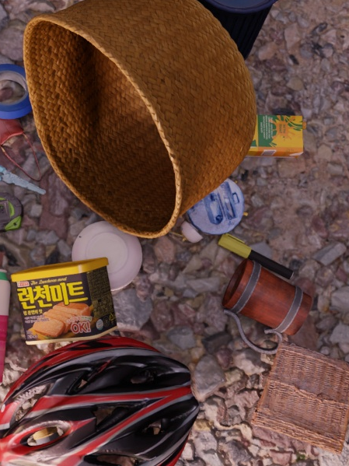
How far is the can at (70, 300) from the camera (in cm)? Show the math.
Edge pixels: (21, 308), (111, 294)
Physical size parallel to the image plane ≈ 12.7 cm
Size in pixels = √((111 − 21)² + (308 − 294)²) = 91 px
Focal length ≈ 710 px
Depth = focal length × physical size ÷ size in pixels = 710 × 12.7 ÷ 91 = 99.1 cm
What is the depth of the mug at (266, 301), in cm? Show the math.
Edge pixels: (227, 285), (299, 329)
Physical size parallel to the image plane ≈ 12.5 cm
Size in pixels = √((299 − 227)² + (329 − 285)²) = 84 px
Depth = focal length × physical size ÷ size in pixels = 710 × 12.5 ÷ 84 = 105.7 cm
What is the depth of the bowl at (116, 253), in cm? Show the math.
Edge pixels: (82, 230), (137, 274)
Physical size parallel to the image plane ≈ 10.4 cm
Size in pixels = √((137 − 82)² + (274 − 230)²) = 70 px
Depth = focal length × physical size ÷ size in pixels = 710 × 10.4 ÷ 70 = 105.5 cm
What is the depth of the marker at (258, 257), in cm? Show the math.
Edge pixels: (219, 237), (292, 276)
Physical size parallel to the image plane ≈ 12.7 cm
Size in pixels = √((292 − 219)² + (276 − 237)²) = 83 px
Depth = focal length × physical size ÷ size in pixels = 710 × 12.7 ÷ 83 = 108.6 cm
